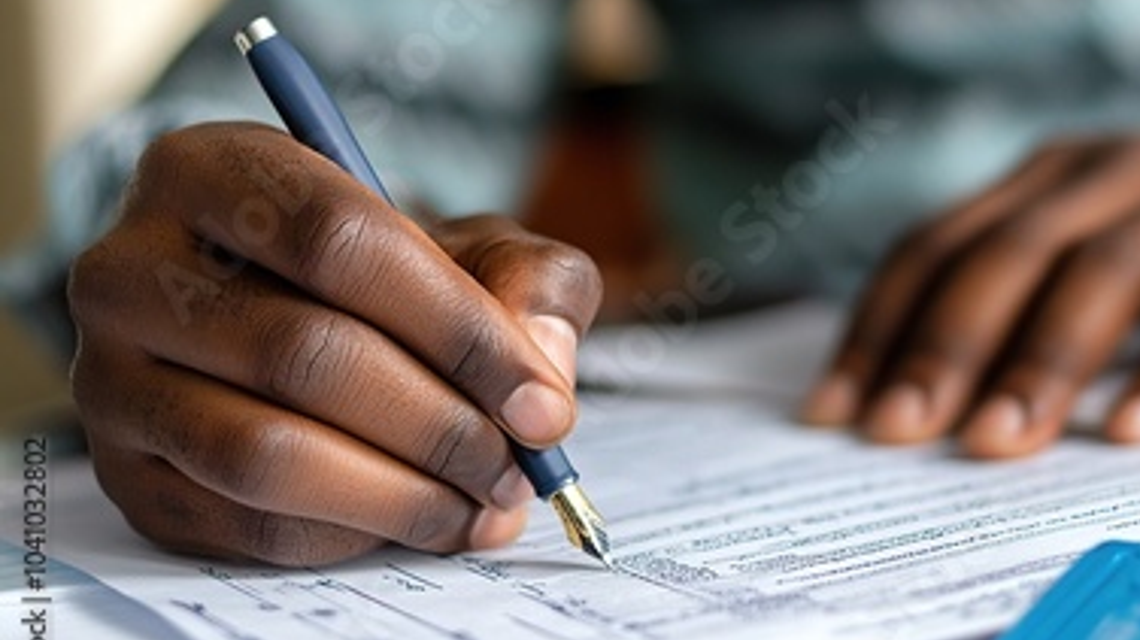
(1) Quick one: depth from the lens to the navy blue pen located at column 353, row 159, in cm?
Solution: 54.4 cm
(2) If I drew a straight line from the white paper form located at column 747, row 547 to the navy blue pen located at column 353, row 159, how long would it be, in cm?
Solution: 11.1 cm
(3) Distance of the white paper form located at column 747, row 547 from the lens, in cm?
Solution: 53.3 cm
